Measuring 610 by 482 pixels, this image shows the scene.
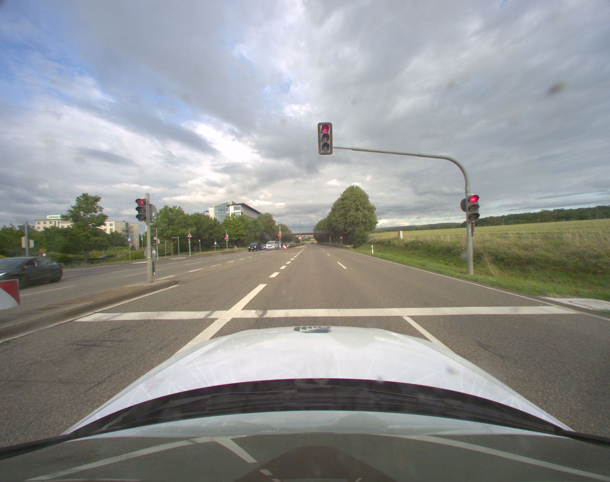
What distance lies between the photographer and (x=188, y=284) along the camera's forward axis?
8570mm

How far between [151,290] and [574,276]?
14985 millimetres

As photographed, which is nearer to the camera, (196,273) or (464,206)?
(464,206)

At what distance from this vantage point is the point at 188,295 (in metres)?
6.77

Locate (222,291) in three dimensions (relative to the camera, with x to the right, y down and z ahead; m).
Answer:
(-2.76, 1.61, 7.22)

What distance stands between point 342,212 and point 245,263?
107ft

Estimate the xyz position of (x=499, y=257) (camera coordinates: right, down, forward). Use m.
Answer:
(10.06, 0.95, 12.08)

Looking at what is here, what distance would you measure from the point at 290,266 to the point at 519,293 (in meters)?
10.6

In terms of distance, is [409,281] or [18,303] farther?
[409,281]

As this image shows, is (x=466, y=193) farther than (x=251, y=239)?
No

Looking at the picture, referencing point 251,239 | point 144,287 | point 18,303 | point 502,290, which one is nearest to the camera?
point 18,303

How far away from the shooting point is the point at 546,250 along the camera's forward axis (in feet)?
34.2

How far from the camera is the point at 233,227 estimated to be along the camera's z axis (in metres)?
77.1

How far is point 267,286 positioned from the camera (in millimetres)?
7710

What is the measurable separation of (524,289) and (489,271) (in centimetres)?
406

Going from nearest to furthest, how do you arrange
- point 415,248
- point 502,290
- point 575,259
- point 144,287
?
point 502,290, point 144,287, point 575,259, point 415,248

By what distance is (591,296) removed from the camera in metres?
6.09

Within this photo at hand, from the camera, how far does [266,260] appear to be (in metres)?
19.0

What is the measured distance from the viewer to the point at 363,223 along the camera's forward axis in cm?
4722

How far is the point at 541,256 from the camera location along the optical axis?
1005 centimetres

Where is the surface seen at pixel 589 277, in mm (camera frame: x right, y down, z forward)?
(9713, 1294, 7913)

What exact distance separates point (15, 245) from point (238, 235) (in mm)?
47470

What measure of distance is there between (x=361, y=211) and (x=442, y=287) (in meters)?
42.1
